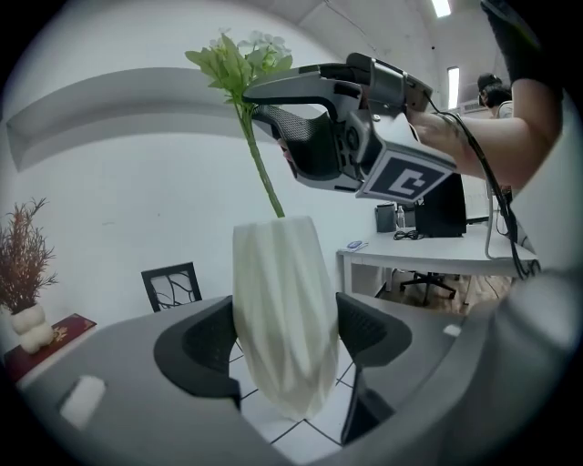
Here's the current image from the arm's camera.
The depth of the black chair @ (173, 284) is 23 cm.
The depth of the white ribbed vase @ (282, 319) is 6 cm.
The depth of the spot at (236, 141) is 46 cm.
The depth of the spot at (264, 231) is 7 cm.
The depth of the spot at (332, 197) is 79 cm.
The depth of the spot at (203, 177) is 40 cm.
